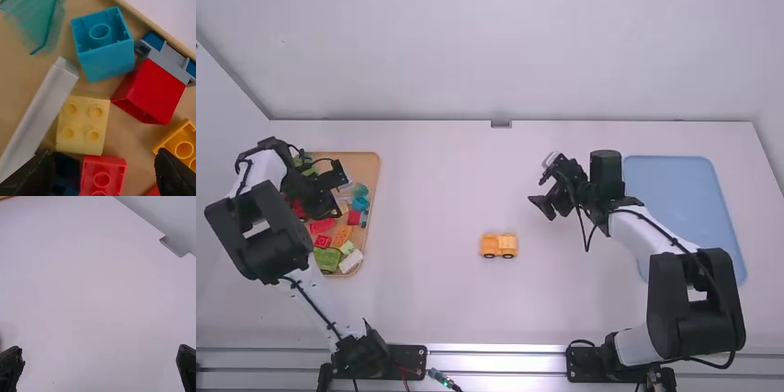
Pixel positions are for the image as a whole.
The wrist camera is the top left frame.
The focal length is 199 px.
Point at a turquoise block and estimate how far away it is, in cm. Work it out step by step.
Pixel: (106, 60)
Opposite edges: (94, 12), (113, 75)
Size in the image = sqrt((113 - 94)^2 + (75 - 12)^2) = 66 px
Actual size ≈ 4.2 cm
Distance from the camera = focal length * actual size / size in the image = 199 * 4.2 / 66 = 12.7 cm
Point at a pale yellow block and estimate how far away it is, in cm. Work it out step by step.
Pixel: (82, 125)
Opposite edges: (76, 153), (85, 90)
Size in the image = sqrt((85 - 76)^2 + (153 - 90)^2) = 64 px
Actual size ≈ 4.5 cm
Distance from the camera = focal length * actual size / size in the image = 199 * 4.5 / 64 = 14.0 cm
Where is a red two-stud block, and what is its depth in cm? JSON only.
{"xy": [101, 182], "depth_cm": 14.8}
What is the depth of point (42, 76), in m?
0.143
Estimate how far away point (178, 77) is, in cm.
12.6
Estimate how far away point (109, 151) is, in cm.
15.8
